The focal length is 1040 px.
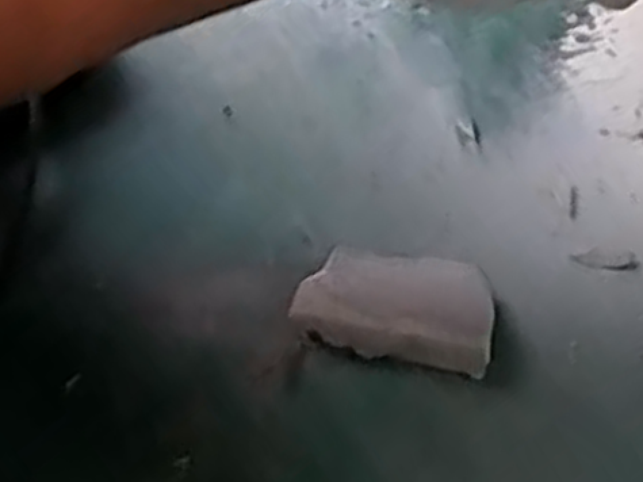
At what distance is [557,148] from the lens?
2.003ft

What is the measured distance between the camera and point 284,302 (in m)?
0.55

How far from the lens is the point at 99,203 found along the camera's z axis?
0.59 meters

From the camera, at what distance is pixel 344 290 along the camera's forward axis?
0.54 meters

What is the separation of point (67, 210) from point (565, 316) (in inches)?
11.01

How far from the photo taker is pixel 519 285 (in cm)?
54.5

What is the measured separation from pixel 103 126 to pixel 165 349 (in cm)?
16.4

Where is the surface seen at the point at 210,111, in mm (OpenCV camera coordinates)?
(-66, -79, 633)

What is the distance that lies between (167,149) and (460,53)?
0.20 m

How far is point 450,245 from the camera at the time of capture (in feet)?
1.84

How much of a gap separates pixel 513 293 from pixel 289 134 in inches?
6.70

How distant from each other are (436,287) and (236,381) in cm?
11.3

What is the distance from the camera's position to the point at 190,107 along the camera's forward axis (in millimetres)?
636

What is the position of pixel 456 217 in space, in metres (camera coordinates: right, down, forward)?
(0.077, -0.014, 0.575)

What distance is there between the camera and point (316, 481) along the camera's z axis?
19.27 inches

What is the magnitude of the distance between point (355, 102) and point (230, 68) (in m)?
0.08

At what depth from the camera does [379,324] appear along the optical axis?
52.7 centimetres

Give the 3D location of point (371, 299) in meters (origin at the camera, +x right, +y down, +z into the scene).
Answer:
(0.027, 0.030, 0.536)
